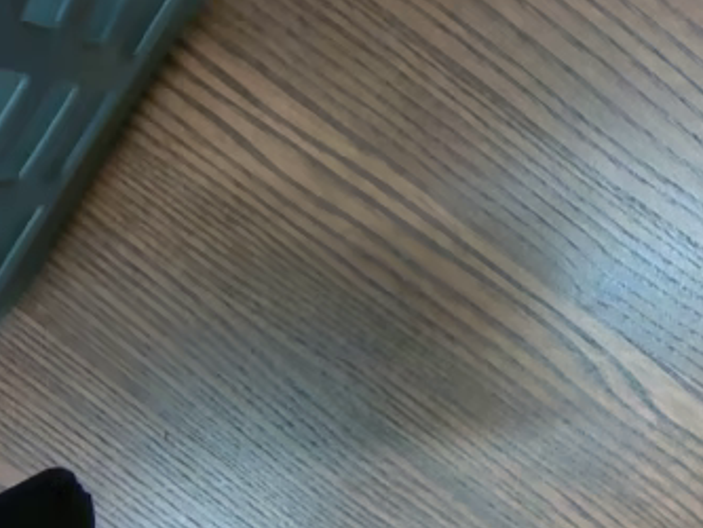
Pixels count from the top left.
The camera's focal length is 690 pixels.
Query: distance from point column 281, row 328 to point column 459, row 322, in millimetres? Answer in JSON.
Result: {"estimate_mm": 60}
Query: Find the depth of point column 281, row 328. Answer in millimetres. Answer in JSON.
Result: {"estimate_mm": 237}
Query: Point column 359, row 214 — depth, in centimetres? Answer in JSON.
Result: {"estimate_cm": 22.9}
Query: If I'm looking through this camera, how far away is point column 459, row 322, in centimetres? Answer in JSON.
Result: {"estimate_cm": 22.8}
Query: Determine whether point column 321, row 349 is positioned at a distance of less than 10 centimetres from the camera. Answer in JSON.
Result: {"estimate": false}
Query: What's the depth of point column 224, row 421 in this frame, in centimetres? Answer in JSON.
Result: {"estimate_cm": 24.3}
